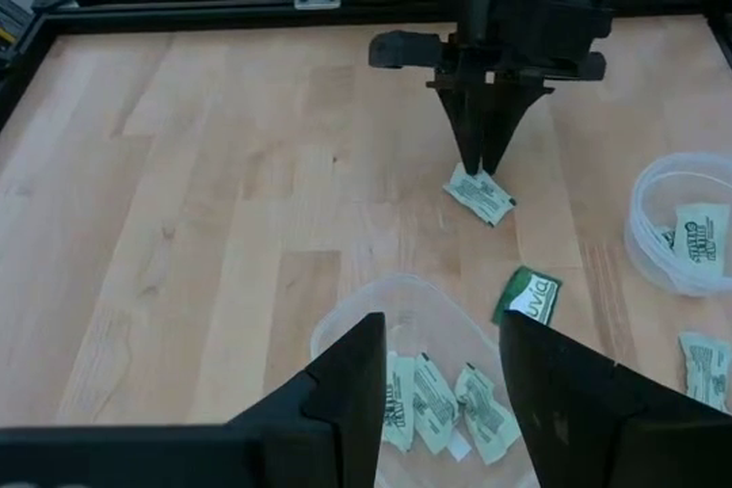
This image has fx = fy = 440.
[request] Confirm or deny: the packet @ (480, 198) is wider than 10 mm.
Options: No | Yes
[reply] Yes
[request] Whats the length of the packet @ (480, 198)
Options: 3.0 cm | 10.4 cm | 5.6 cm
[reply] 5.6 cm
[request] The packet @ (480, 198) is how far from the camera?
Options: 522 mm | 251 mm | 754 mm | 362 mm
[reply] 362 mm
